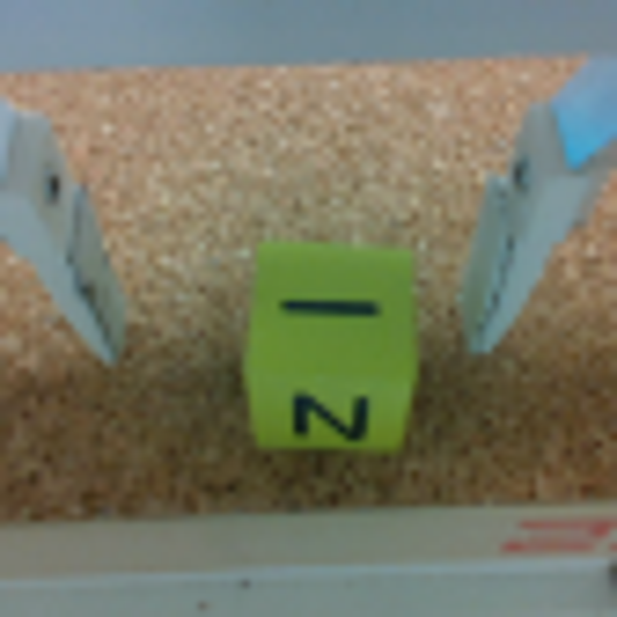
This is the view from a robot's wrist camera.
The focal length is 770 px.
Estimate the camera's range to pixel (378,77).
~24.9 centimetres
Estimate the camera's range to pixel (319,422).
~16.1 centimetres
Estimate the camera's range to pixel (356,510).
~17.1 centimetres
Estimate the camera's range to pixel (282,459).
~17.6 centimetres
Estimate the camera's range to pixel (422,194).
~22.2 centimetres
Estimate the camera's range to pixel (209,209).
~21.9 centimetres
